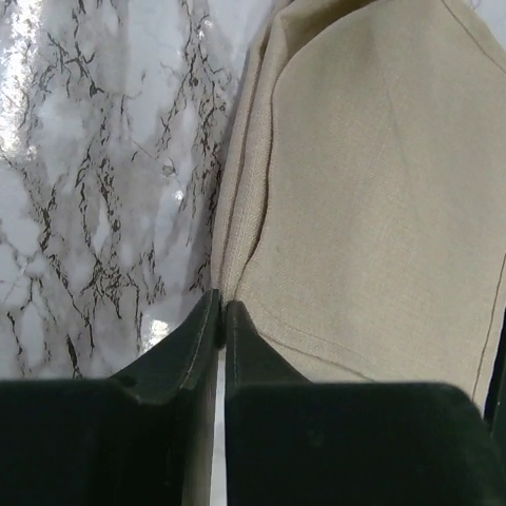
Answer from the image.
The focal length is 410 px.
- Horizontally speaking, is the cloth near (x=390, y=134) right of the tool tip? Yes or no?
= Yes
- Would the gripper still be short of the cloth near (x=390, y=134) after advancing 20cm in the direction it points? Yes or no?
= No
